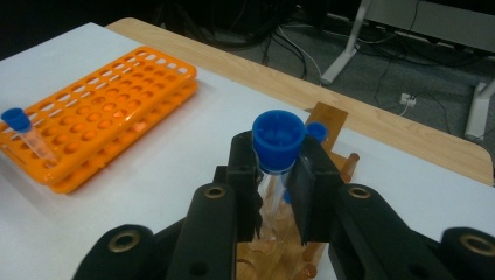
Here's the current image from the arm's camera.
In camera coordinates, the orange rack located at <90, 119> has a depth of 31.6 centimeters.
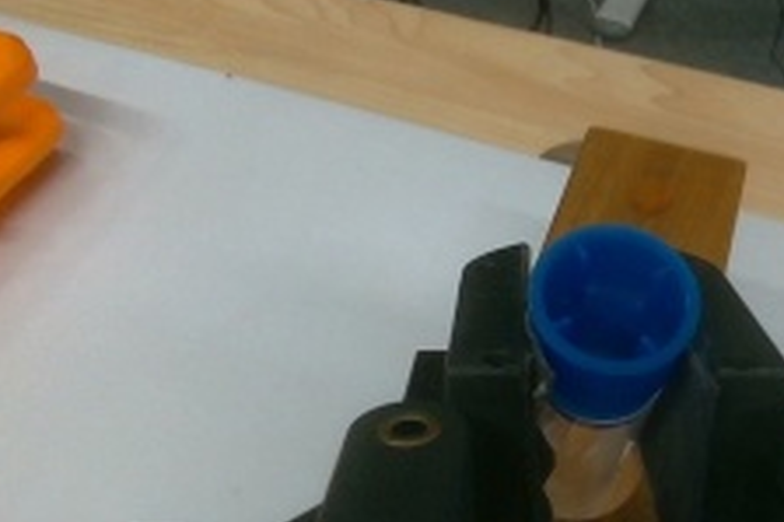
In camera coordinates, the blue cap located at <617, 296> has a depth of 8.8 centimeters.
